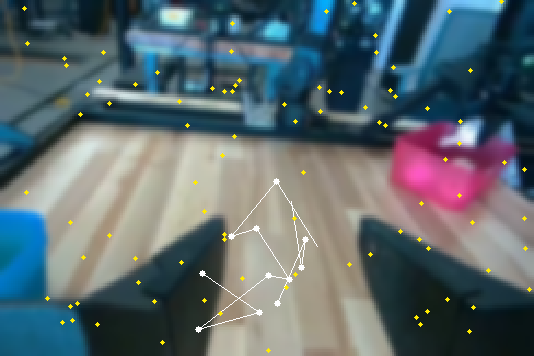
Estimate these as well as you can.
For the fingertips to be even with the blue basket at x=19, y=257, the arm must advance eighty-five millimetres.
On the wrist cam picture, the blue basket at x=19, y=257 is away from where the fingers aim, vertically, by sixty-seven millimetres down.
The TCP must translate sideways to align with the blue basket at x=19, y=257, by one hundred seventy-two millimetres to the left.
